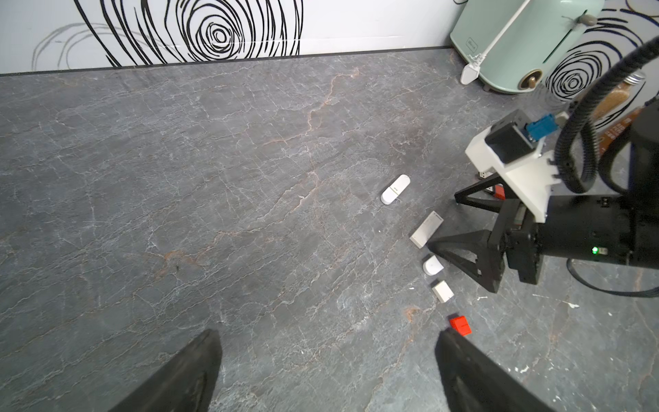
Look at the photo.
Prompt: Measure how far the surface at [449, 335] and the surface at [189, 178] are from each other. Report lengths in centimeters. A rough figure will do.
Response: around 29 cm

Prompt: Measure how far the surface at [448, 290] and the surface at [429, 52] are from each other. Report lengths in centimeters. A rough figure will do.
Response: around 52 cm

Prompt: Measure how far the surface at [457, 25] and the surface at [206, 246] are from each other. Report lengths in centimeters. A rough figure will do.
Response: around 70 cm

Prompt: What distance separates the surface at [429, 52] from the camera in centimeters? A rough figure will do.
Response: around 54 cm

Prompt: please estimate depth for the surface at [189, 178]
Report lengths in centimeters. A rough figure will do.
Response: around 27 cm

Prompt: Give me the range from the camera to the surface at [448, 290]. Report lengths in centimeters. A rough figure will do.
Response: around 27 cm

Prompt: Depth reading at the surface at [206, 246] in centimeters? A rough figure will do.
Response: around 24 cm

